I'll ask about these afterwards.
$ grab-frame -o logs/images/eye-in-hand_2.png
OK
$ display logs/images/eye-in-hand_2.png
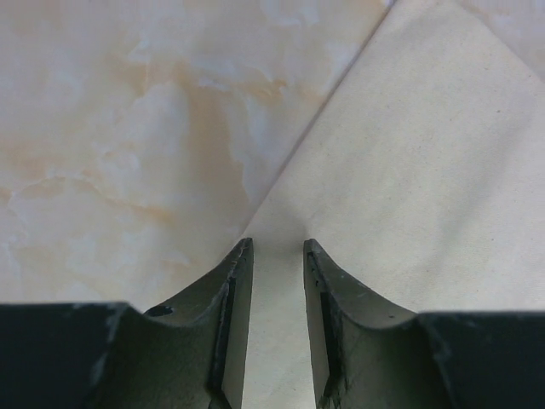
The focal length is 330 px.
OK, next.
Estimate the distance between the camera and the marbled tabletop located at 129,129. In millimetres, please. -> 141
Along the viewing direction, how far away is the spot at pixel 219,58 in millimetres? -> 140
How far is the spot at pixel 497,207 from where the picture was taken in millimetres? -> 164
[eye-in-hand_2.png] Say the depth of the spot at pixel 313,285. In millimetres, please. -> 96
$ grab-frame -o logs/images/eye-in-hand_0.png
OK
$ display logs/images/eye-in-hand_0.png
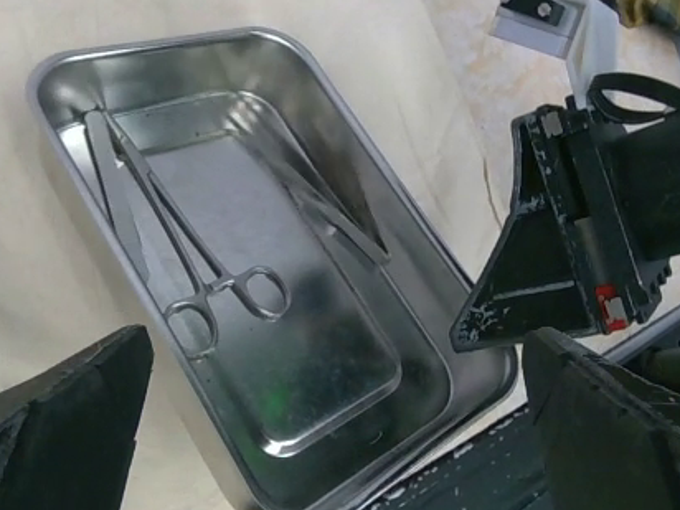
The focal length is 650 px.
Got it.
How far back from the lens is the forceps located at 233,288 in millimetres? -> 362
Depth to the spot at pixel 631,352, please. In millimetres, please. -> 572
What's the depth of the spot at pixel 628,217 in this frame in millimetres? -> 259
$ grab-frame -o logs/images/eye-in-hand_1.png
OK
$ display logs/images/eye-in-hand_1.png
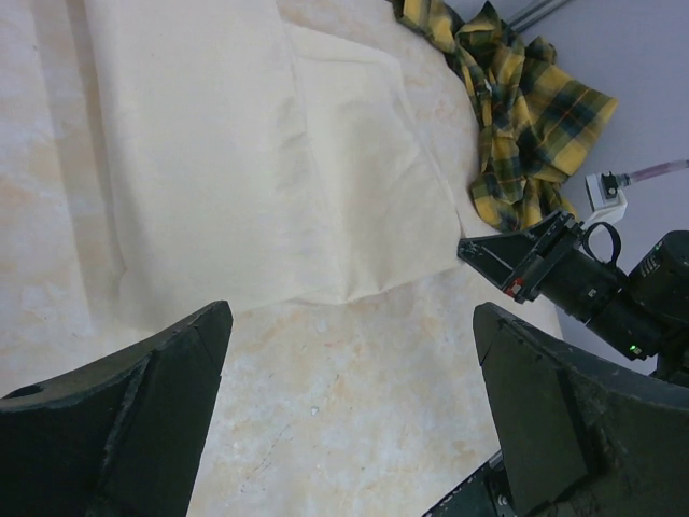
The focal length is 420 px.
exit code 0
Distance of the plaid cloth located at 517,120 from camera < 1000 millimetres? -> yep
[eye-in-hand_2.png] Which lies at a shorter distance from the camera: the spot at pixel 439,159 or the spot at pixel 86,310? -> spot at pixel 86,310
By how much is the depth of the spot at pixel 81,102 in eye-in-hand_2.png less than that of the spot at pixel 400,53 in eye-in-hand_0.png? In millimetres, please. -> 359
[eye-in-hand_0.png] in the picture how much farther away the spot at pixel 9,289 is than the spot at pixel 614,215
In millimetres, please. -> 73
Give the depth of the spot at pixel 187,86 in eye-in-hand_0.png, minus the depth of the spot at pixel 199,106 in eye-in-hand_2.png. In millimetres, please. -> 230
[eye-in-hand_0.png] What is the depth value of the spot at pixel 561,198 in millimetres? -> 265
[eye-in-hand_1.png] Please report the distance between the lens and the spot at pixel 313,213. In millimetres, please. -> 383
